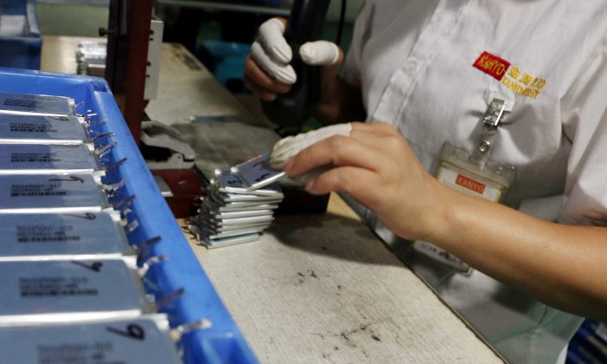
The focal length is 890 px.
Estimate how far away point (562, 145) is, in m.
0.629
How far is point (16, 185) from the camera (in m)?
0.432
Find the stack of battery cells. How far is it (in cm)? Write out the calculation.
Position in the image: (238, 204)
Endpoints: (202, 243), (270, 168)
Apparent size = √((270 - 202)² + (243 - 168)²) = 101 px
True size ≈ 6.7 cm
Distance from the camera = focal length · true size / apparent size = 890 · 6.7 / 101 = 59.0 cm
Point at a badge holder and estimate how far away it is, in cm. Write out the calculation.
Position in the image: (472, 177)
Endpoints: (440, 262), (499, 99)
Apparent size = √((499 - 440)² + (262 - 99)²) = 173 px
True size ≈ 12.6 cm
Distance from the camera = focal length · true size / apparent size = 890 · 12.6 / 173 = 64.8 cm
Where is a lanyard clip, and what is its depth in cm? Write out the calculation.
Position in the image: (489, 131)
Endpoints: (478, 165), (500, 99)
Apparent size = √((500 - 478)² + (165 - 99)²) = 70 px
True size ≈ 5.1 cm
Distance from the camera = focal length · true size / apparent size = 890 · 5.1 / 70 = 64.8 cm
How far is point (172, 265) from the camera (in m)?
0.406
